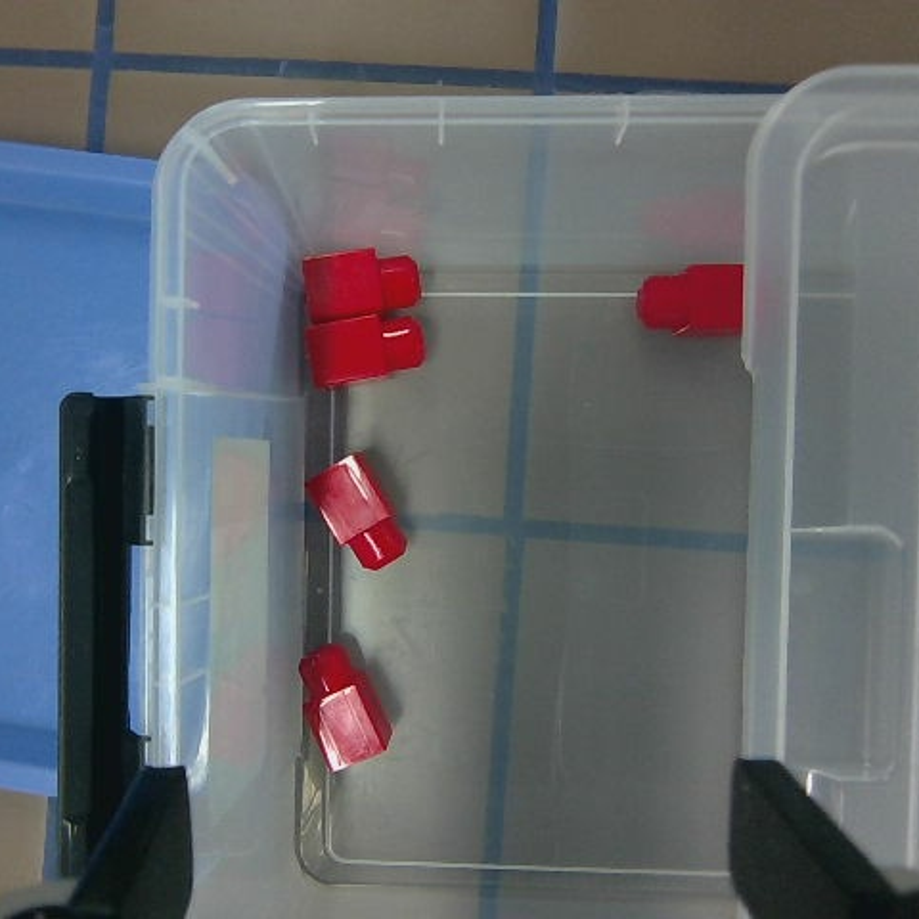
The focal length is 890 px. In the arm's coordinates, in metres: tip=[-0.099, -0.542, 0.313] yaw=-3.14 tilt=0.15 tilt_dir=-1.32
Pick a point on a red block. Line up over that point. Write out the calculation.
Red block: pixel (345, 713)
Spot straight below the gripper: (437, 588)
Gap right in the picture ~ -0.047 m
Gap up in the picture ~ -0.057 m
Picture right, in the arm's axes = (cos(yaw), sin(yaw)) = (cos(-3.14), sin(-3.14)) = (-1.000, -0.002)
Picture up, in the arm's axes = (-sin(yaw), cos(yaw)) = (0.002, -1.000)
Move = gap right * picture right + gap up * picture up = -0.047 * (-1.000, -0.002) + (-0.057) * (0.002, -1.000) = (0.047, 0.057) m
Goal = tip + move = (-0.099, -0.542) + (0.047, 0.057) = (-0.052, -0.485) m
Distance to move = sqrt(0.047**2 + 0.057**2) = 0.074 m
Lined up already (within 0.02 m)? 0.074 >= 0.02, so no
